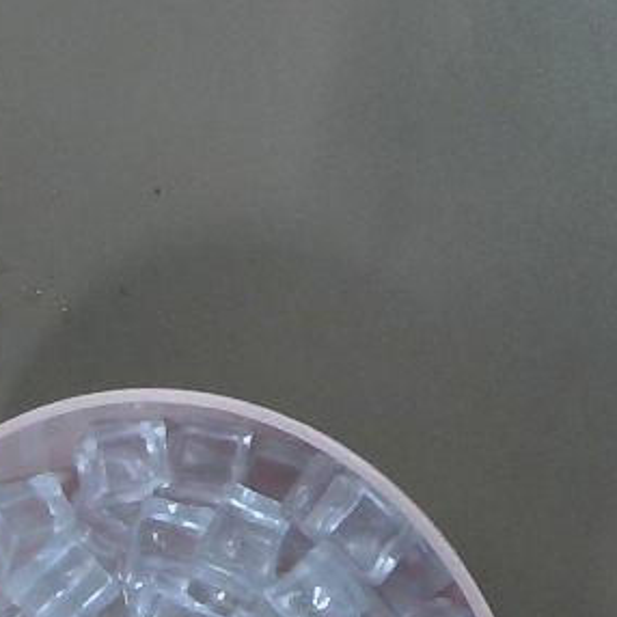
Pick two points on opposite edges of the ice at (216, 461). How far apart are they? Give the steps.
Physical span ≈ 2.3 cm
Edges: (169, 458), (244, 463)
Span in the image = √((244 − 169)² + (463 − 458)²) = 75 px
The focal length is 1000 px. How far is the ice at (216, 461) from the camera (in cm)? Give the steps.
Distance from the camera = focal length × physical span ÷ span in the image = 1000 × 2.3 ÷ 75 = 30.7 cm
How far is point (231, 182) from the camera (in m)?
0.369
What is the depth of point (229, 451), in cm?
29.9
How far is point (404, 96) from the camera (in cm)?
36.1
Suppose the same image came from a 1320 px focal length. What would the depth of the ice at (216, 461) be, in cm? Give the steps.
Distance from the camera = focal length × physical span ÷ span in the image = 1320 × 2.3 ÷ 75 = 40.5 cm
